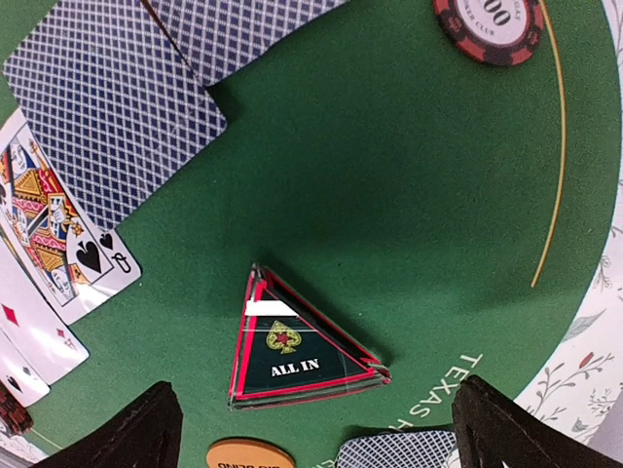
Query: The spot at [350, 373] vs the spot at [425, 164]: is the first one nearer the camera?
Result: No.
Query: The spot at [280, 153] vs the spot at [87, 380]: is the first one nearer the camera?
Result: Yes.
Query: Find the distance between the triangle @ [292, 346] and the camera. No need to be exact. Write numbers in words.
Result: One hundred fourteen millimetres.
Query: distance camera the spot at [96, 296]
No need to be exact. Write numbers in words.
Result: One hundred fourteen millimetres.
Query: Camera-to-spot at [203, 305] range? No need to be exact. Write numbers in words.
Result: One hundred fifteen millimetres.
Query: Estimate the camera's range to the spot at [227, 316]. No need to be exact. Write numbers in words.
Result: One hundred sixteen millimetres.
